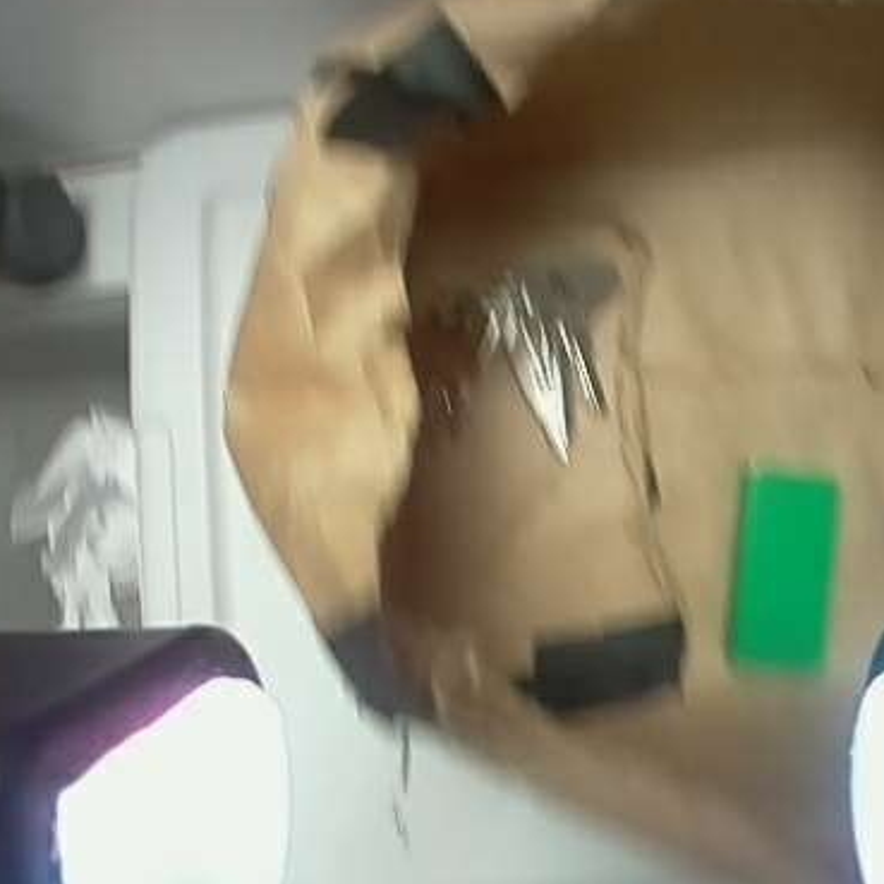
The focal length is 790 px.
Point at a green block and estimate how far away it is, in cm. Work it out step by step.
Position in the image: (784, 568)
Edges: (775, 670), (793, 472)
Apparent span = √((793 − 775)² + (670 − 472)²) = 199 px
Actual span ≈ 6.2 cm
Distance from the camera = focal length × actual span / apparent span = 790 × 6.2 / 199 = 24.6 cm
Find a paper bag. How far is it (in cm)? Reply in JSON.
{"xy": [310, 331], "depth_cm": 15.9}
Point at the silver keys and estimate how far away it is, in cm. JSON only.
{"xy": [540, 343], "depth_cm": 26.2}
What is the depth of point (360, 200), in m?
0.153
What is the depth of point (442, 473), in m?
0.258
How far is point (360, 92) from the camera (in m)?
0.156
